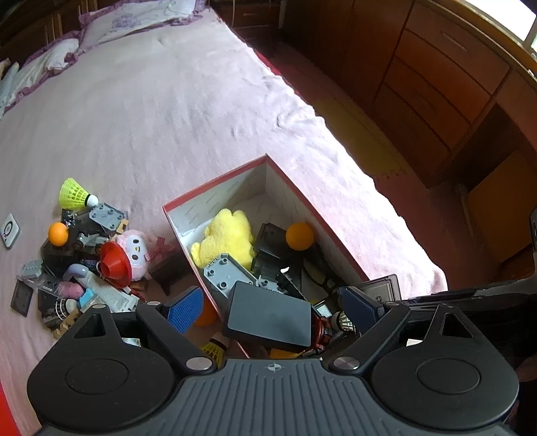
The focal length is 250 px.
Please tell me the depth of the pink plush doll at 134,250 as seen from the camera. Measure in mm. roughly 312 mm
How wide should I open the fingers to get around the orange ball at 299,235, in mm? roughly 42 mm
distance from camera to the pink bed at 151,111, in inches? roughly 20.7 in
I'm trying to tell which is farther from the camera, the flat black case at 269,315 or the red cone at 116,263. the red cone
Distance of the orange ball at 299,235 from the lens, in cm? roughly 34.6 cm
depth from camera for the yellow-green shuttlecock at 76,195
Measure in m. roughly 0.362 m
